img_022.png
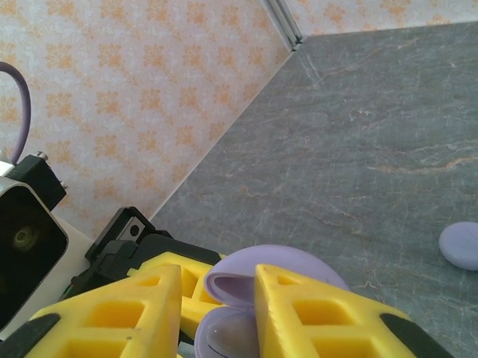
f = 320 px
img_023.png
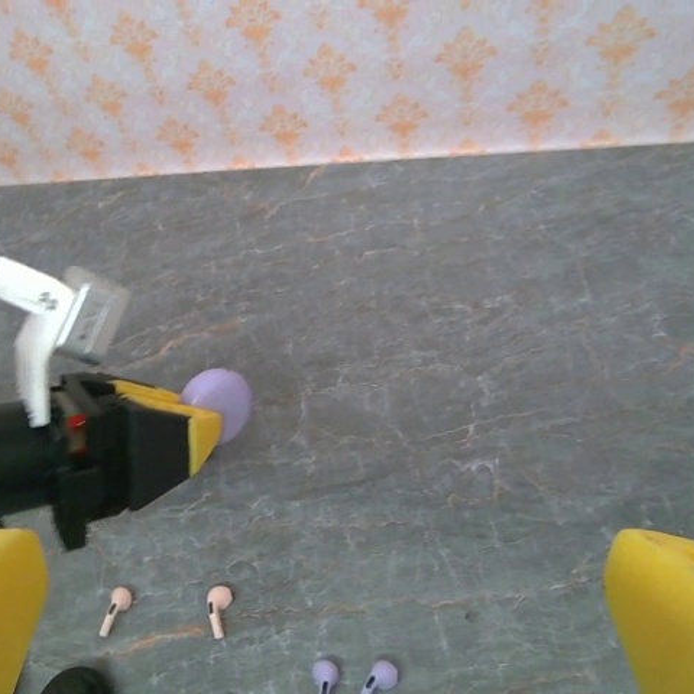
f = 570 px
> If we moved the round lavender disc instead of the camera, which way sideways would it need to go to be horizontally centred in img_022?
left
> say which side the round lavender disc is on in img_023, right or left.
left
